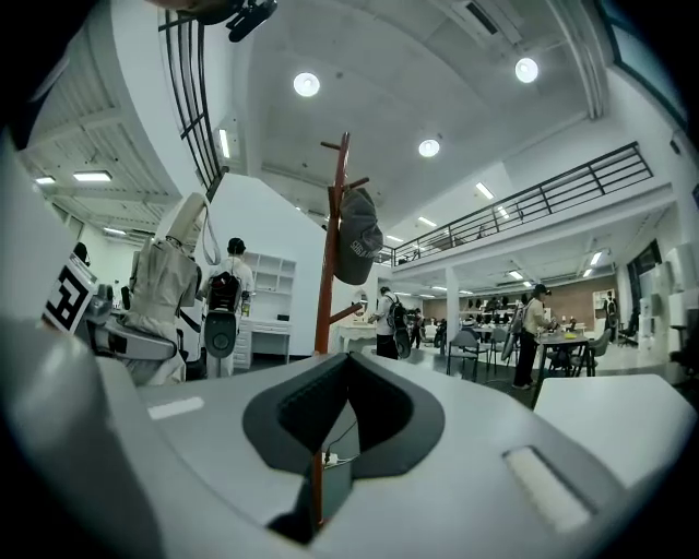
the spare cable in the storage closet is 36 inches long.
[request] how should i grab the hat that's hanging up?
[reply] gently by the brim, then lift it off the peg
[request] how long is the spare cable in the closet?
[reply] the spare cable is 36 inches long.
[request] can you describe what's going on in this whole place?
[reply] it's a big, bright white room with a railed upper level and round lights on the ceiling. a reddish-brown stand with a hat on it is right in front of the gripper. several people, some wearing backpacks, are standing around near tables and shelves in the background.
[request] Can you tell how far the point at [439, 247] is from the camera, in feet? Roughly is fine. Leave out the unit.
[reply] 14
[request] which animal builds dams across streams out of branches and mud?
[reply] a beaver
[request] For this image, is the camera closer to the point at [334, 197] or not, when compared with the point at [286, 260]?
[reply] Yes.
[request] what depth is the point at [251, 161] at
(in feet) Roughly is fine. Leave out the unit.
[reply] 13
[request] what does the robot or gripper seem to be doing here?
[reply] it looks like it's reaching toward a wooden stand, maybe to deal with the thing hanging there.
